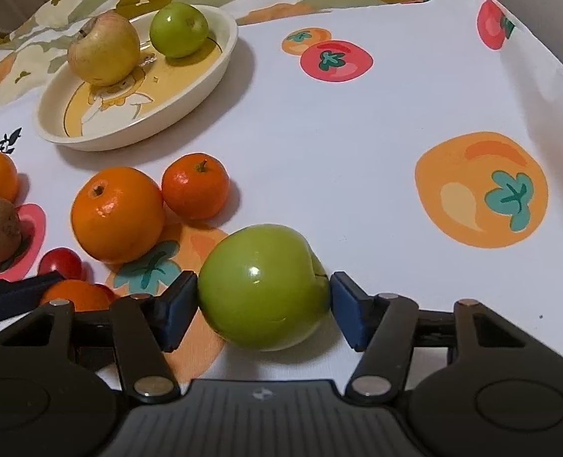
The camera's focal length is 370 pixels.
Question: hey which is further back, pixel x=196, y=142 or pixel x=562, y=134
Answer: Pixel x=196, y=142.

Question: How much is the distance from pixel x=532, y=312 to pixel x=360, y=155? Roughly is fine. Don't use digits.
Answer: Fourteen centimetres.

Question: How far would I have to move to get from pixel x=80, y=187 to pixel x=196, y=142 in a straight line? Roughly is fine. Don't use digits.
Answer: Ten centimetres.

